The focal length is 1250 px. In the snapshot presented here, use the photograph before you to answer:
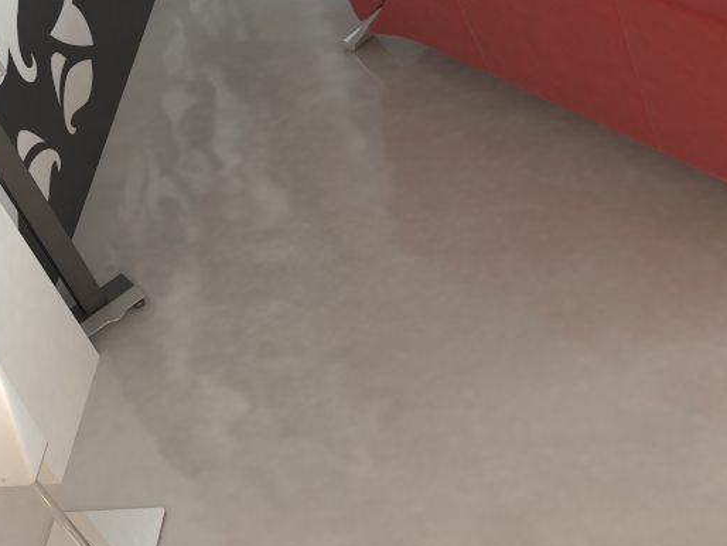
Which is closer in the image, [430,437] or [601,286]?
[430,437]

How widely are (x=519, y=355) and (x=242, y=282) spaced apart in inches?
32.9

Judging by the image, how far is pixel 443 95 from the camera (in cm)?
379

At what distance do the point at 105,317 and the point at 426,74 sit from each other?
4.02 feet

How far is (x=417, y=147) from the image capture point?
3657 millimetres

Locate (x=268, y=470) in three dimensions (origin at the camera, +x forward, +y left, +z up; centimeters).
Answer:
(299, 23, -47)

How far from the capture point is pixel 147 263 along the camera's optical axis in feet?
11.8

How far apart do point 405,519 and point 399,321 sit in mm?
598

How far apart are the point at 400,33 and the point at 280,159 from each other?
511 mm

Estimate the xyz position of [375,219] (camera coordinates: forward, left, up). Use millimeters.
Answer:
(3493, -35, 145)

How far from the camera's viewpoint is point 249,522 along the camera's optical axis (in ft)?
9.52

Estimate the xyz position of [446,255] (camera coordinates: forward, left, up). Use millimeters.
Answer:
(3334, -220, 46)

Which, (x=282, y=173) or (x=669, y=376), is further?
(x=282, y=173)

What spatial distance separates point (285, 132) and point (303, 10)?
61 cm

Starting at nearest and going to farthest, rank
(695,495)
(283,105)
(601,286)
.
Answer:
(695,495)
(601,286)
(283,105)

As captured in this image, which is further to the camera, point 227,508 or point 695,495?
point 227,508

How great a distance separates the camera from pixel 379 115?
12.5 ft

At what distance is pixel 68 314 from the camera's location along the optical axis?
325 cm

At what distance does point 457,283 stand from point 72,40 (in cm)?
145

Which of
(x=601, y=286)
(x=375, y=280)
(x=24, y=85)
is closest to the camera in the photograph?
(x=601, y=286)

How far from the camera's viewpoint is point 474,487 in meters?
2.81

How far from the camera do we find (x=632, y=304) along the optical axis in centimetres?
306

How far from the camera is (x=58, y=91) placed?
3757 millimetres
